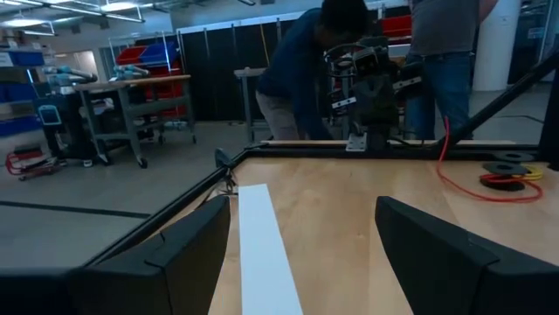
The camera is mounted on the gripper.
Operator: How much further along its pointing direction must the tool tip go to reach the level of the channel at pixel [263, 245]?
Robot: Around 7 in
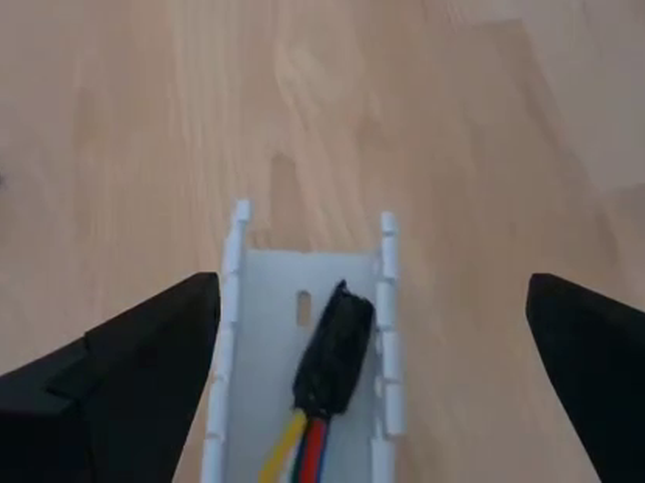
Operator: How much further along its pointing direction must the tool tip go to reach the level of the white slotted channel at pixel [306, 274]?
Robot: Around 3 in
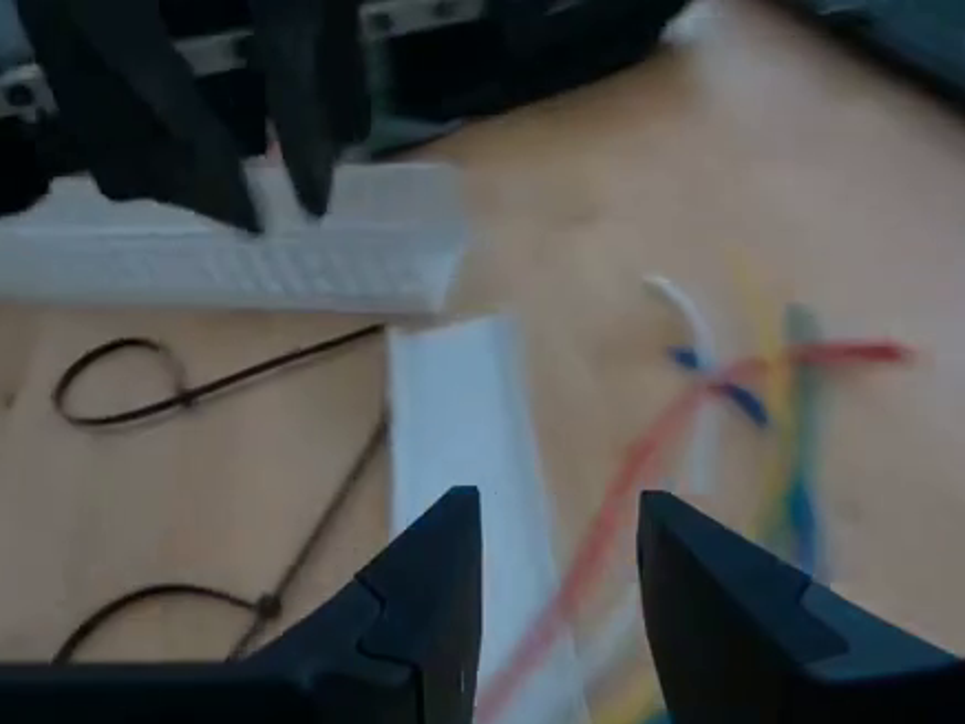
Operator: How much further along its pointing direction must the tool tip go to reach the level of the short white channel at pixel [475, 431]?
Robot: Around 6 in
